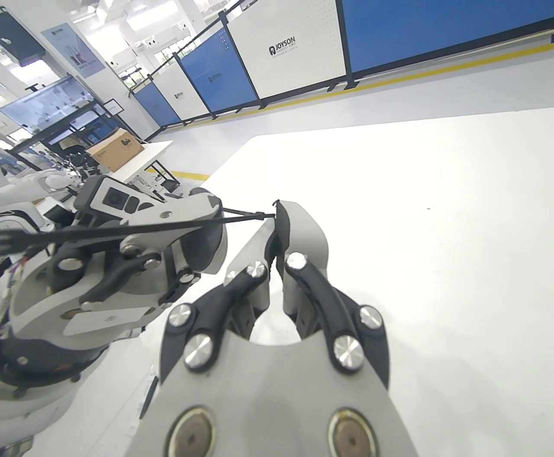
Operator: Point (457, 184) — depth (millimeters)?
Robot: Its depth is about 263 millimeters.
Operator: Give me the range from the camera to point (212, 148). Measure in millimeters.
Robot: That's 2559 millimeters.
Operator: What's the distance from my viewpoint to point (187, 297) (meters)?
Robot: Close to 0.327 meters.
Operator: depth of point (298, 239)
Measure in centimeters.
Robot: 10.0 centimeters.
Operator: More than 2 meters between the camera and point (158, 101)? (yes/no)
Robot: Yes
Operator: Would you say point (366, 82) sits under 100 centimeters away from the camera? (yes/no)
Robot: No
